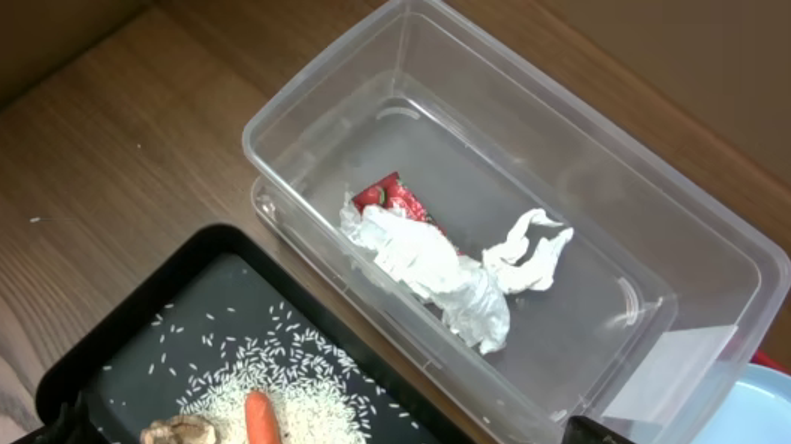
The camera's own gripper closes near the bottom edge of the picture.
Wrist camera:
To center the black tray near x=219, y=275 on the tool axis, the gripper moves 88 mm to the left and 104 mm down.
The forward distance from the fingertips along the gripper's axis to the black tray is 278 mm.
